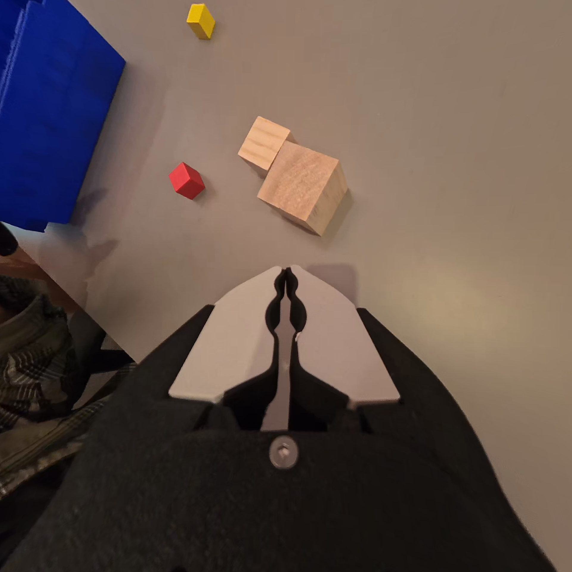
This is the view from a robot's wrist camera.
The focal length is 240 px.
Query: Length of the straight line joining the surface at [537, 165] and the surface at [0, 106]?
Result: Roughly 53.1 cm.
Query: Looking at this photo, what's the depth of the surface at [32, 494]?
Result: I'd say 26.8 cm.
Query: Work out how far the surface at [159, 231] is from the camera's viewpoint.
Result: Maybe 31.5 cm.
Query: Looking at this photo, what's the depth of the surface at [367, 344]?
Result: Approximately 7.9 cm.
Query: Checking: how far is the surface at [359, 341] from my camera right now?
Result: It's 8.1 cm away.
